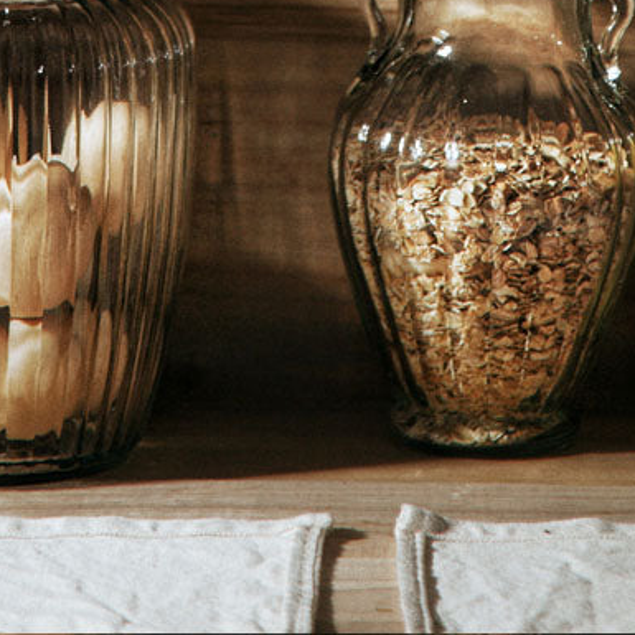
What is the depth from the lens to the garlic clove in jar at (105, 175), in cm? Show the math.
Edges: (109, 101), (109, 233)
Physical size across the line of sight ≈ 4.3 cm
Apparent size = 233 − 101 = 132 px
Focal length ≈ 3910 px
Distance from the camera = focal length × physical size / apparent size = 3910 × 4.3 / 132 = 127.4 cm
